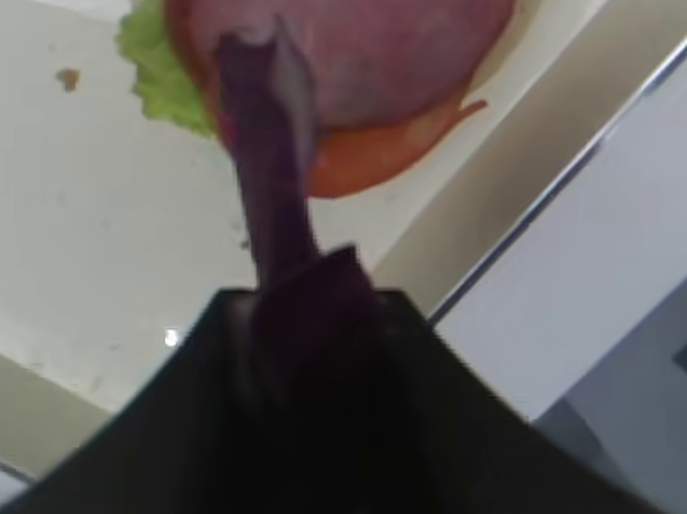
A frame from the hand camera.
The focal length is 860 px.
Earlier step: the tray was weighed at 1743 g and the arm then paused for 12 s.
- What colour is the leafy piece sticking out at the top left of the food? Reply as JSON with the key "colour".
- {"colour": "green"}
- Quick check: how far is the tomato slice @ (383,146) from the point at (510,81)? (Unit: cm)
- 4.3 cm.
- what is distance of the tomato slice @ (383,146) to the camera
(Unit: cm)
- 18.0 cm.
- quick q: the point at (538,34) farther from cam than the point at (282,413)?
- Yes.
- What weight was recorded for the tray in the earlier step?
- The tray was recorded at 1743 g.
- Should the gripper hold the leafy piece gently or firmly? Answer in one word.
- Gently
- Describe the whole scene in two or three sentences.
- A dark gripper reaches up from the bottom of the view towards a stack of food on a pale surface. The stack has a pinkish round layer on top, with an orange-red layer and some green leaf showing around it. A few small specks lie on the surface, and a pale raised edge runs along the right side.
